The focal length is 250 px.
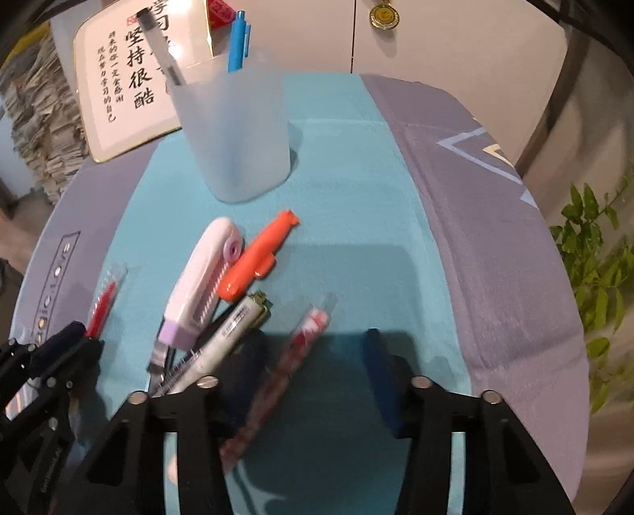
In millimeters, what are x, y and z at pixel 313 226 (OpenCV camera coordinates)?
(-2, -20, 161)

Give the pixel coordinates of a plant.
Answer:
(598, 256)

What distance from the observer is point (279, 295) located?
0.136 meters

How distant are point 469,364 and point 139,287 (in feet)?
0.695

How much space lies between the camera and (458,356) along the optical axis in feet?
0.377

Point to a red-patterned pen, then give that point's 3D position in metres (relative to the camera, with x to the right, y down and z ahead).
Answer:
(303, 342), at (-0.007, 0.042, 0.118)

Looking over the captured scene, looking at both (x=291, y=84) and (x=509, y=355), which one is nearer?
(x=509, y=355)

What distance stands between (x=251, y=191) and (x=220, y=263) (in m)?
0.063

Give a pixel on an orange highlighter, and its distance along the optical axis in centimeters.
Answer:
[258, 253], 13.9 centimeters

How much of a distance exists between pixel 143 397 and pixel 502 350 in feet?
0.598

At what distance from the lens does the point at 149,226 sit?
16.4 centimetres

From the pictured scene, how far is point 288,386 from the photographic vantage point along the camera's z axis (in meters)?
0.110

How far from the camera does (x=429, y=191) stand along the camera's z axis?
0.180 m

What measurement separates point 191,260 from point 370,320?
101mm

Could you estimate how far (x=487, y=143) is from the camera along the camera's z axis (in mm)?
229

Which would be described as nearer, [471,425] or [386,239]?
[471,425]

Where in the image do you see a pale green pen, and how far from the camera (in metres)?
(230, 330), 0.112 metres

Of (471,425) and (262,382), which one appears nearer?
(471,425)

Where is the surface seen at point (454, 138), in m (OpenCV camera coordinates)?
(0.154, -0.135, 0.226)

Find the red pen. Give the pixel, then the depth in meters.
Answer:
[101,303], 0.124 meters

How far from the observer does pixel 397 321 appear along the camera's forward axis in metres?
0.128

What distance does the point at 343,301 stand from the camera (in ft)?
0.439

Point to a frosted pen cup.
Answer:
(235, 131)
